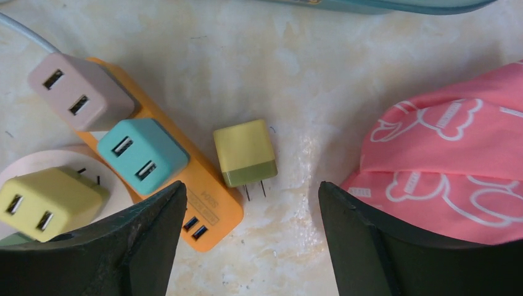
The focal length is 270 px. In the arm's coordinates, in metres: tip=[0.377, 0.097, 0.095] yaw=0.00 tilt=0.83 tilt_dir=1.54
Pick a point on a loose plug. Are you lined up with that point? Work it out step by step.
Loose plug: pixel (245, 153)
Spot straight below the gripper: (253, 174)
Gap right in the image ≈ -0.006 m
Gap up in the image ≈ 0.016 m
Image right, in the arm's axes = (cos(yaw), sin(yaw)) = (cos(0.00), sin(0.00)) = (1.000, 0.000)
Image up, in the arm's axes = (-sin(yaw), cos(yaw)) = (0.000, 1.000)
Move = gap right · image right + gap up · image up = -0.006 · (1.000, 0.000) + 0.016 · (0.000, 1.000) = (-0.006, 0.016) m
Target = tip + move = (0.377, 0.097) + (-0.006, 0.016) = (0.371, 0.113) m
Distance to move = √((-0.006)² + 0.016²) = 0.017 m
Lined up (within 0.02 m)? 0.017 < 0.02, so yes
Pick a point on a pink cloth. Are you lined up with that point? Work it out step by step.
Pink cloth: pixel (444, 154)
Spot straight below the gripper: (253, 174)
Gap right in the image ≈ 0.107 m
Gap up in the image ≈ 0.019 m
Image right, in the arm's axes = (cos(yaw), sin(yaw)) = (cos(0.00), sin(0.00)) = (1.000, 0.000)
Image up, in the arm's axes = (-sin(yaw), cos(yaw)) = (0.000, 1.000)
Move = gap right · image right + gap up · image up = 0.107 · (1.000, 0.000) + 0.019 · (0.000, 1.000) = (0.107, 0.019) m
Target = tip + move = (0.377, 0.097) + (0.107, 0.019) = (0.484, 0.116) m
Distance to move = √(0.107² + 0.019²) = 0.109 m
Lined up (within 0.02 m)? 0.109 ≥ 0.02, so no
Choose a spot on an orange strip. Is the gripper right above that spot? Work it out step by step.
Orange strip: pixel (203, 203)
Spot straight below the gripper: (253, 174)
Gap right in the image ≈ -0.036 m
Gap up in the image ≈ -0.021 m
Image right, in the arm's axes = (cos(yaw), sin(yaw)) = (cos(0.00), sin(0.00)) = (1.000, 0.000)
Image up, in the arm's axes = (-sin(yaw), cos(yaw)) = (0.000, 1.000)
Move = gap right · image right + gap up · image up = -0.036 · (1.000, 0.000) + (-0.021) · (0.000, 1.000) = (-0.036, -0.021) m
Target = tip + move = (0.377, 0.097) + (-0.036, -0.021) = (0.341, 0.076) m
Distance to move = √((-0.036)² + (-0.021)²) = 0.042 m
Lined up (within 0.02 m)? 0.042 ≥ 0.02, so no
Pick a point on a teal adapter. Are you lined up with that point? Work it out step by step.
Teal adapter: pixel (142, 154)
Spot straight below the gripper: (253, 174)
Gap right in the image ≈ -0.061 m
Gap up in the image ≈ 0.018 m
Image right, in the arm's axes = (cos(yaw), sin(yaw)) = (cos(0.00), sin(0.00)) = (1.000, 0.000)
Image up, in the arm's axes = (-sin(yaw), cos(yaw)) = (0.000, 1.000)
Move = gap right · image right + gap up · image up = -0.061 · (1.000, 0.000) + 0.018 · (0.000, 1.000) = (-0.061, 0.018) m
Target = tip + move = (0.377, 0.097) + (-0.061, 0.018) = (0.316, 0.115) m
Distance to move = √((-0.061)² + 0.018²) = 0.064 m
Lined up (within 0.02 m)? 0.064 ≥ 0.02, so no
